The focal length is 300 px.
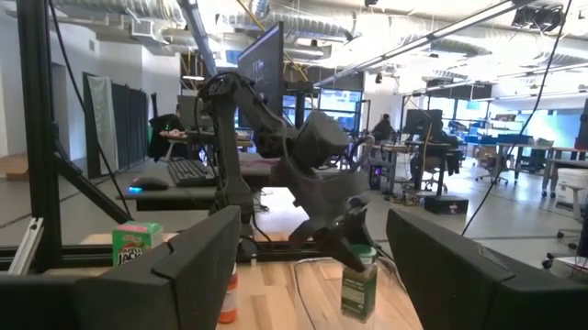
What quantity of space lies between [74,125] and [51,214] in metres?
5.38

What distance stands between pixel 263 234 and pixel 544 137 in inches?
243.38

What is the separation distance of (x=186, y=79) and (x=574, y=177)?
19.461ft

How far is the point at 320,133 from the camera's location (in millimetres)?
425

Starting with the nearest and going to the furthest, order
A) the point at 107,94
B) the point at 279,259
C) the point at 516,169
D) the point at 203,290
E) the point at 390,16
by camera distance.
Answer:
the point at 203,290, the point at 279,259, the point at 390,16, the point at 107,94, the point at 516,169

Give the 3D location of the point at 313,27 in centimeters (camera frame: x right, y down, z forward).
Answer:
(34.6, -217.8, 461.1)

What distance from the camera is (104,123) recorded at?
4.83 m

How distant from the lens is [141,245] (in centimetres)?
52.1

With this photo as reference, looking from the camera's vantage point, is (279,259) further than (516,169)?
No

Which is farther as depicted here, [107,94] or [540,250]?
[107,94]

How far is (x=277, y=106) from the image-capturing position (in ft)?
3.42

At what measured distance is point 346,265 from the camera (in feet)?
1.40

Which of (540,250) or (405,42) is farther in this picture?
(405,42)

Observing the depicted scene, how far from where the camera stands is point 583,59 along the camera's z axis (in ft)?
15.81

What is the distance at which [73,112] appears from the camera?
487.5 cm

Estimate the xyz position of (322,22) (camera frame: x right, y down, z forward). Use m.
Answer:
(0.462, -2.191, 4.489)

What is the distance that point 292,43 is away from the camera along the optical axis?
5234 millimetres

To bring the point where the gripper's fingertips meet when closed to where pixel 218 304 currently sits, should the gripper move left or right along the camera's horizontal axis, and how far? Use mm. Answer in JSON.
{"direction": "left", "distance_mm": 32}

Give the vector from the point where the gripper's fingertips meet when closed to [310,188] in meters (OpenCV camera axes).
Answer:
(0.017, 0.014, 0.341)

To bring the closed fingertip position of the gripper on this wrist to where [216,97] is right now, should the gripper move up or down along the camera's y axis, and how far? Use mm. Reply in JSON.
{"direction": "up", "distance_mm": 171}

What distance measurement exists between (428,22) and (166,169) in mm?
4611

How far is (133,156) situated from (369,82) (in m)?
4.55

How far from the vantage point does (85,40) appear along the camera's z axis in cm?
512.4

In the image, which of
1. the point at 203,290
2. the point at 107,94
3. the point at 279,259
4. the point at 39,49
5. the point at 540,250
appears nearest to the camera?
the point at 203,290

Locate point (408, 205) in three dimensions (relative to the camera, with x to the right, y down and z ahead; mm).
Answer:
(1732, 580, 4400)

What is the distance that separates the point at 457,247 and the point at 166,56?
6.15 metres

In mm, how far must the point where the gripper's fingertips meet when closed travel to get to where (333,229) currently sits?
313
